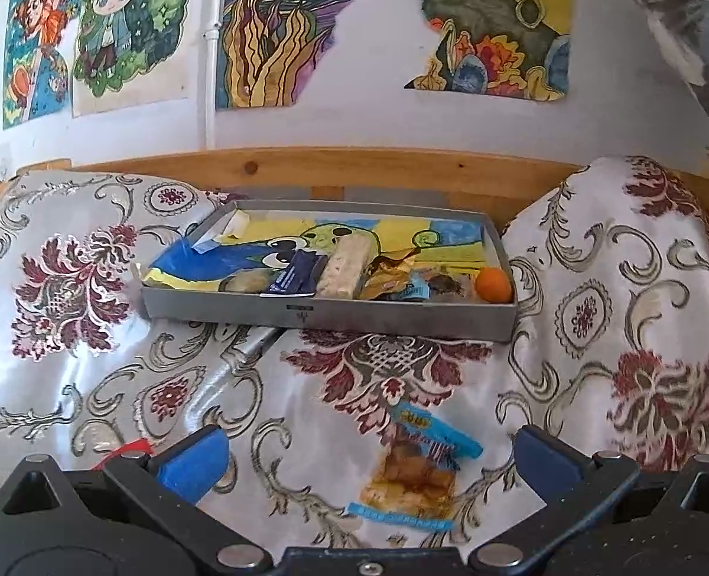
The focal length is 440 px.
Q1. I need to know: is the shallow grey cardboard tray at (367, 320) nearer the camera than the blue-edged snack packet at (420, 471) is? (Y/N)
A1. N

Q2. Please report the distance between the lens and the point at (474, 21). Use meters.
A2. The camera is 0.545 m from the point at (474, 21).

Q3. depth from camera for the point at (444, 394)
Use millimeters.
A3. Roughly 324 mm.

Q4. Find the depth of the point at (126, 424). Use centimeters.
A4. That's 32.0 cm.

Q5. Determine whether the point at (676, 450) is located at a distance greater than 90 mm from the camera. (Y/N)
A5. Y

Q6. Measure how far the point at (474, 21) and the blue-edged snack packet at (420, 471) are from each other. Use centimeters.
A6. My estimate is 59.6 cm.

